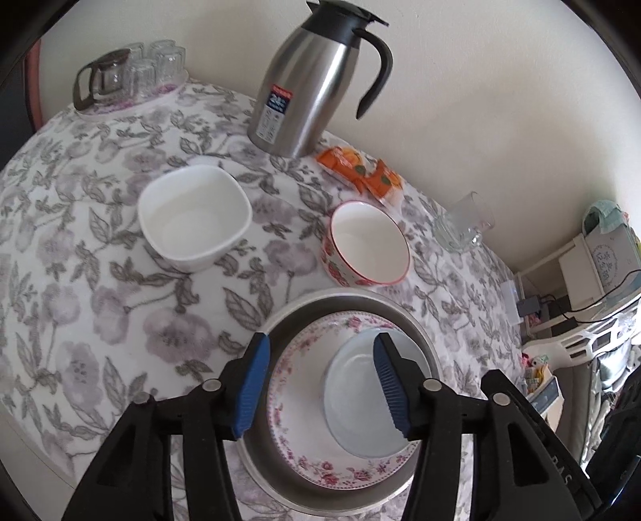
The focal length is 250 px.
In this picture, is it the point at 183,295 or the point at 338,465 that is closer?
the point at 338,465

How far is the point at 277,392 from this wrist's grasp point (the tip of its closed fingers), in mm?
92

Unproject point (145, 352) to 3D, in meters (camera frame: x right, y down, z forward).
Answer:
(-0.170, 0.076, 0.188)

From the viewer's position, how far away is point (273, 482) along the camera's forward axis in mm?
143

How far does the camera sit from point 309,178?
368 millimetres

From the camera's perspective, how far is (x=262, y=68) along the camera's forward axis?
14.50 inches

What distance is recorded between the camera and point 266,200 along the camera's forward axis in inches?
12.03

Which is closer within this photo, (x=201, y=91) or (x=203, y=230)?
(x=203, y=230)

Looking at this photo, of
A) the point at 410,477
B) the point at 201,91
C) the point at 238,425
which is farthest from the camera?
the point at 201,91

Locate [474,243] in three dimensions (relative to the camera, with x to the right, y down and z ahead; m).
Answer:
(0.277, -0.057, 0.373)

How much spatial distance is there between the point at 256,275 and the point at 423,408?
0.764 feet

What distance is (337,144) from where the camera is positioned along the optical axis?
0.44 meters

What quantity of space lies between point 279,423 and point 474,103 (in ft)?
1.94

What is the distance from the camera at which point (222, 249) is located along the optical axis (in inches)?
8.09

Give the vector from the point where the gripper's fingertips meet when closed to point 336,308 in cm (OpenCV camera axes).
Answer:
(1.6, -0.3, 10.2)

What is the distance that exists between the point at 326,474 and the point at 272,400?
92 mm

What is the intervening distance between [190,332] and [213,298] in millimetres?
44

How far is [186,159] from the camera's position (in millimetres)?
287

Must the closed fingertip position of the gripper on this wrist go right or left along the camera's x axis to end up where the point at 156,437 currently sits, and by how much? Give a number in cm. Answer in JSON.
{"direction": "left", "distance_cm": 5.2}

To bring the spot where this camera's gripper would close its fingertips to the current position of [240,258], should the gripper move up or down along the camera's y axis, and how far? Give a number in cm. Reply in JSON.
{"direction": "up", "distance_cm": 5.4}

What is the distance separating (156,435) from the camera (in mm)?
54

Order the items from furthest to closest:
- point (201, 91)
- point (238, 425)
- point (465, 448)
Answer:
point (201, 91) > point (465, 448) > point (238, 425)

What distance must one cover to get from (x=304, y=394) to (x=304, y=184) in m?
0.28

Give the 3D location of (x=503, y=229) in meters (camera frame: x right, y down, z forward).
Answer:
(0.512, -0.129, 0.535)

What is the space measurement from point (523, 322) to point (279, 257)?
2.272ft

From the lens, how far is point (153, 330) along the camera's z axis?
0.20 m

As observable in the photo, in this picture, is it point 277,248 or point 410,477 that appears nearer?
point 410,477
